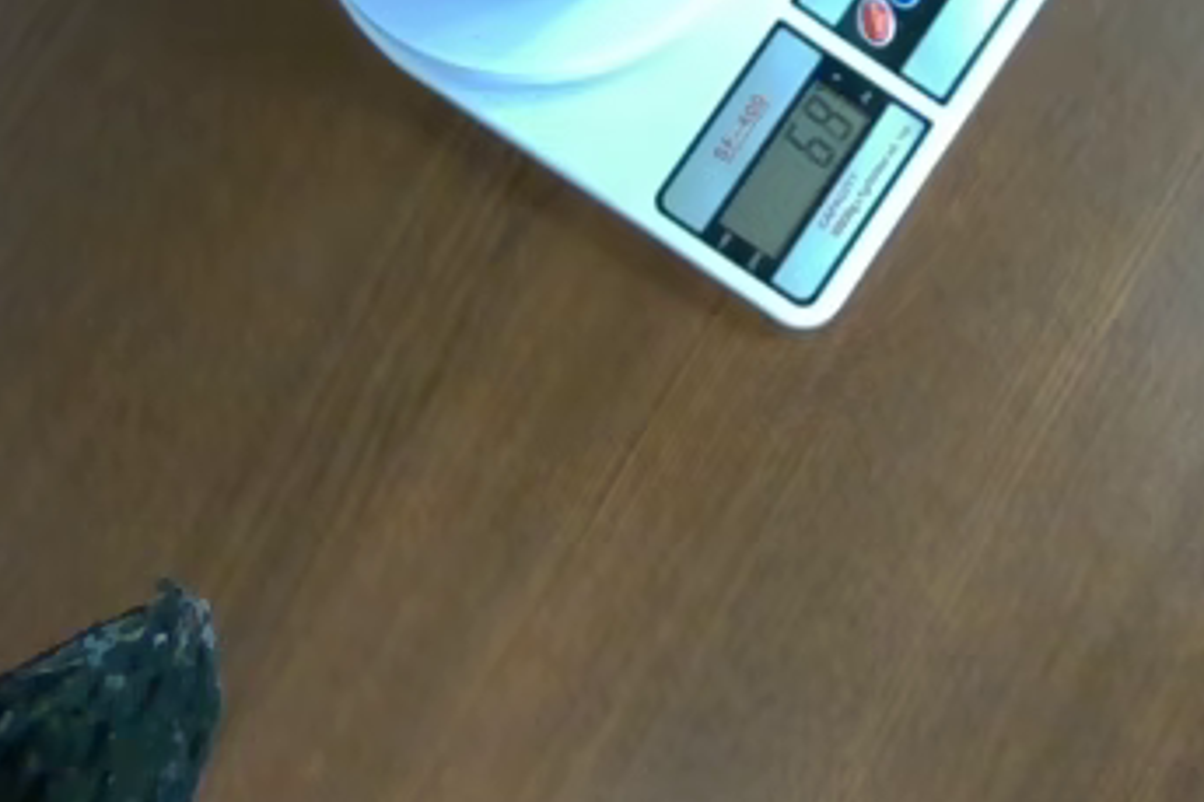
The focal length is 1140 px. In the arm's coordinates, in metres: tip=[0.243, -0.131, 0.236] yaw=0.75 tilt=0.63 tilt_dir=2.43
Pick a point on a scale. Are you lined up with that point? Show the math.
Scale: pixel (740, 82)
Going straight down, the gripper lands at: (822, 530)
Error right in the image ≈ -0.024 m
Error up in the image ≈ 0.131 m
Image right, in the arm's axes = (cos(yaw), sin(yaw)) = (cos(0.75), sin(0.75)) = (0.732, 0.682)
Image up, in the arm's axes = (-sin(yaw), cos(yaw)) = (-0.682, 0.732)
Move = error right · image right + error up · image up = -0.024 · (0.732, 0.682) + 0.131 · (-0.682, 0.732) = (-0.107, 0.080) m
Goal = tip + move = (0.243, -0.131) + (-0.107, 0.080) = (0.136, -0.051) m
Length of the move = √((-0.107)² + 0.080²) = 0.134 m
Lined up (within 0.02 m)? 0.134 ≥ 0.02, so no
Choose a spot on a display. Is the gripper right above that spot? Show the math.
Display: pixel (817, 138)
Going straight down, the gripper lands at: (822, 530)
Error right in the image ≈ -0.001 m
Error up in the image ≈ 0.115 m
Image right, in the arm's axes = (cos(yaw), sin(yaw)) = (cos(0.75), sin(0.75)) = (0.732, 0.682)
Image up, in the arm's axes = (-sin(yaw), cos(yaw)) = (-0.682, 0.732)
Move = error right · image right + error up · image up = -0.001 · (0.732, 0.682) + 0.115 · (-0.682, 0.732) = (-0.079, 0.083) m
Goal = tip + move = (0.243, -0.131) + (-0.079, 0.083) = (0.164, -0.048) m
Length of the move = √((-0.079)² + 0.083²) = 0.115 m
Lined up (within 0.02 m)? 0.115 ≥ 0.02, so no
